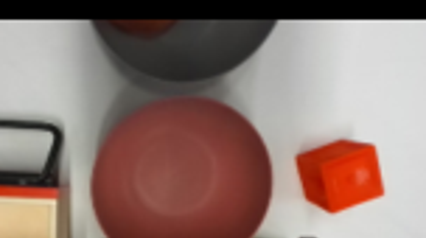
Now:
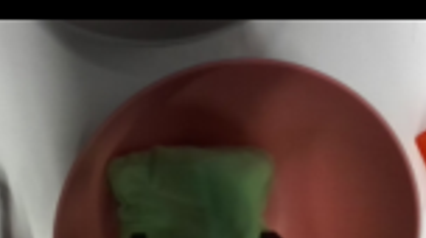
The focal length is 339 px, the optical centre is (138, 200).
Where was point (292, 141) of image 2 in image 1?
[225, 142]
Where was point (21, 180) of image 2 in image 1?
[72, 133]
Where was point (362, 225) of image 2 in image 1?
[249, 193]
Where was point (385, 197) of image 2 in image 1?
[260, 178]
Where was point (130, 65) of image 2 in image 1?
[147, 82]
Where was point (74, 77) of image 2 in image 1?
[115, 81]
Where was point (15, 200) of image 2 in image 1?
[66, 143]
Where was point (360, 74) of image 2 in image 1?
[271, 114]
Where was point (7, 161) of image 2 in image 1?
[67, 120]
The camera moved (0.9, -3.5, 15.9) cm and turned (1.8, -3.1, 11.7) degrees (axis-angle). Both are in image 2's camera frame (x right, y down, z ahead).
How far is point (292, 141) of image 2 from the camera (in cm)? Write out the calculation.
Match in image 1: (225, 142)
Lens distortion: small
Without the rotation = (225, 142) rotated by (-1.8, 3.1, -11.7) degrees = (231, 134)
Shift in x = 231 - 292 = -61 px
Pixels from centre = 231 - 138 = 93 px
Depth = (focal length * move right - pixels from centre * move ahead) / shift = (339 * 0.9 - 93 * 15.9) / (-61) = (305.1 - 1478.7) / (-61) = -1173.6 / (-61) = 19.2 cm
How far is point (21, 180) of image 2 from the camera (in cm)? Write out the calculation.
Match in image 1: (72, 133)
Lens distortion: small
Without the rotation = (72, 133) rotated by (-1.8, 3.1, -11.7) degrees = (80, 157)
Shift in x = 80 - 21 = 59 px
Pixels from centre = 80 - 138 = -58 px
Depth = (focal length * move right - pixels from centre * move ahead) / shift = (339 * 0.9 - (-58) * 15.9) / 59 = (305.1 - (-922.2)) / 59 = 1227.3 / 59 = 20.8 cm
